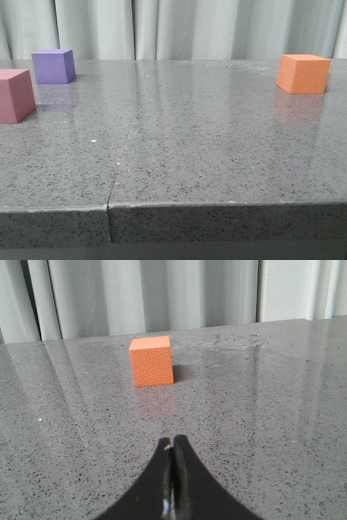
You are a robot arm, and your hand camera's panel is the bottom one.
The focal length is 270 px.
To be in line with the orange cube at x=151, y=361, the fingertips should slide 34 mm to the left.
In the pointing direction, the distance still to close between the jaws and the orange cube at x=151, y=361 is 275 mm.
